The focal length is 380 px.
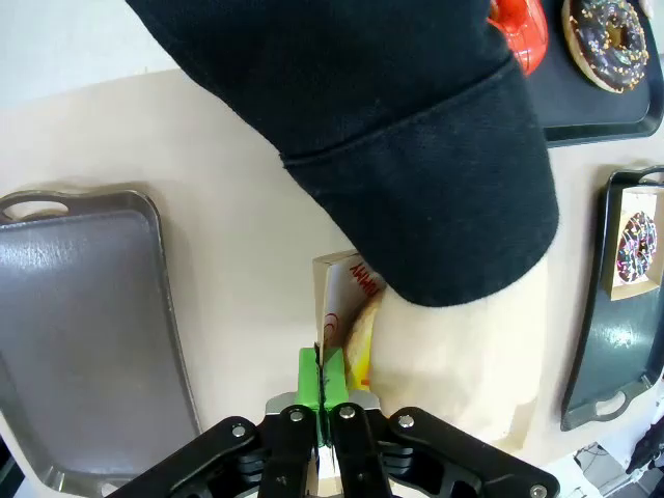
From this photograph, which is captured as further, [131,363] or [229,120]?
[131,363]

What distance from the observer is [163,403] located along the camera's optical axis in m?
0.356

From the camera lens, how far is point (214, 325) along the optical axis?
1.145 feet

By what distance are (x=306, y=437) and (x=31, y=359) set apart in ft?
1.369

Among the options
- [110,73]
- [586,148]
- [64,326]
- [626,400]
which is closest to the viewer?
[110,73]

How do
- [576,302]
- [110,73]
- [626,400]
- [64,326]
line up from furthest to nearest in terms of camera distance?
[626,400] → [576,302] → [64,326] → [110,73]

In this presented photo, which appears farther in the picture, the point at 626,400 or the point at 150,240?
the point at 626,400

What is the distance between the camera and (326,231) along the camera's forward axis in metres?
0.344

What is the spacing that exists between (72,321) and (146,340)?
3.47 inches

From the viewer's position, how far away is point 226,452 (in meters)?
0.086

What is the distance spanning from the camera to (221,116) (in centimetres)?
30.5

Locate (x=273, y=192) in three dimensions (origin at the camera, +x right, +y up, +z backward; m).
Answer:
(-0.051, 0.055, -0.327)

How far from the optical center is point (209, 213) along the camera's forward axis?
0.323 metres

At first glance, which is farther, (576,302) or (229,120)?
(576,302)

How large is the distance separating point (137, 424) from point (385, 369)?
1.111 ft

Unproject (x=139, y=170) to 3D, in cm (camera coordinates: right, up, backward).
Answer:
(-17.3, 7.5, -30.3)

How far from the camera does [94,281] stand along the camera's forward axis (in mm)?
316

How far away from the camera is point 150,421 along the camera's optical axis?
1.181 feet

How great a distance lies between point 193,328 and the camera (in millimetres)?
347

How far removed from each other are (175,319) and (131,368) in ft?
0.270

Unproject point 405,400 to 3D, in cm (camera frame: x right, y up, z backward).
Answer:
(3.7, -7.5, -17.8)

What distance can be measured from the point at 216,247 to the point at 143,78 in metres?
0.172
